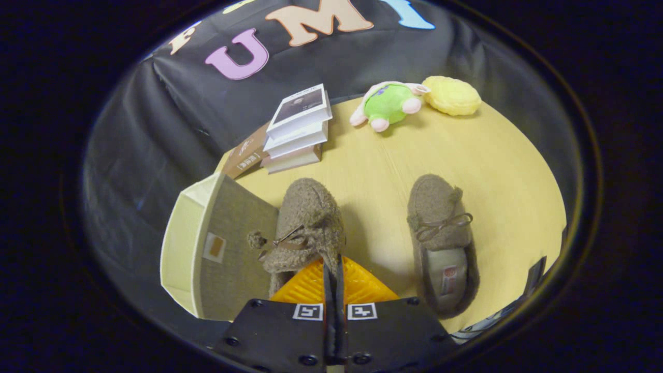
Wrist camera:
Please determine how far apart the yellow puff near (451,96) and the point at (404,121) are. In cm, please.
16.4 cm
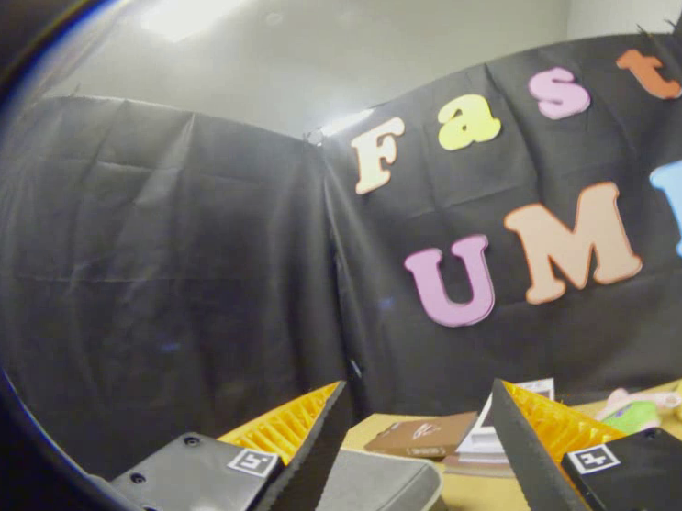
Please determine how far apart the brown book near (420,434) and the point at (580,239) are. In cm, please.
75.4 cm
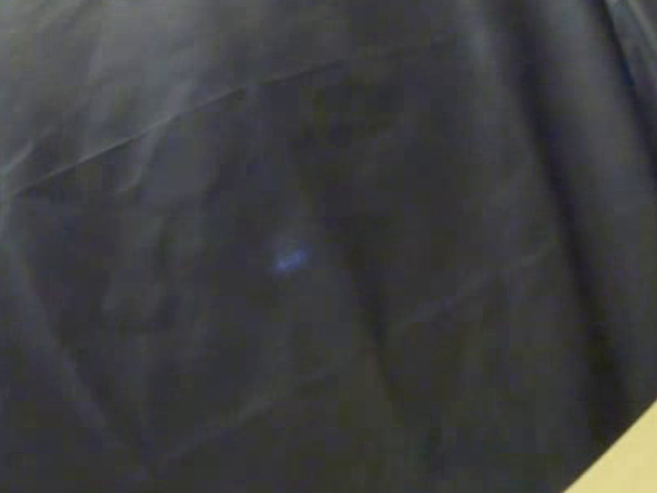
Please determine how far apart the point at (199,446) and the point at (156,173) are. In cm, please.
35.5 cm
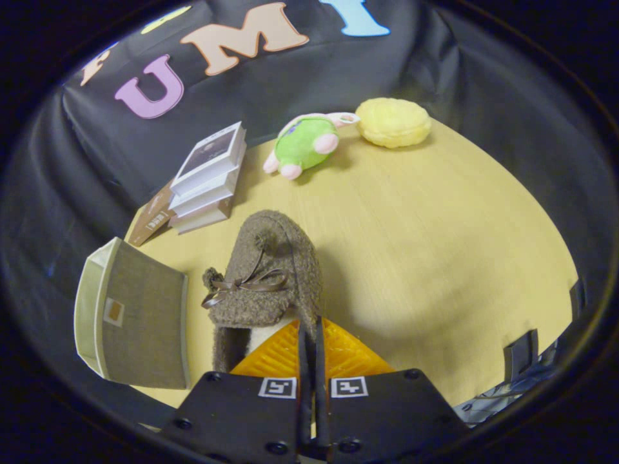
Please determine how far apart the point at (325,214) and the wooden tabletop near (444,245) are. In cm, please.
19.9 cm
